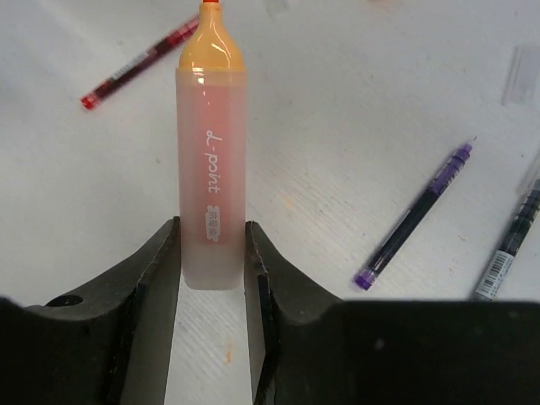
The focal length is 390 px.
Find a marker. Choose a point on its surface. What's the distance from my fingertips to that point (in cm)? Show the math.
Where the fingertips would meet: at (213, 231), depth: about 14.9 cm
Marker: at (382, 257), depth: about 24.4 cm
Forward = object depth - fingertip depth = 24.4 - 14.9 = 9.5 cm
Right of the fingertips: about 10.1 cm
Down from the fingertips: about 2.7 cm
Straight-line distance = sqrt(forward^2 + right^2 + down^2) = sqrt(9.5^2 + 10.1^2 + 2.7^2) = 14.1 cm
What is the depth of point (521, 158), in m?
0.252
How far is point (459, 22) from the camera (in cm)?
26.8
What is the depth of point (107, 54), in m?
0.287
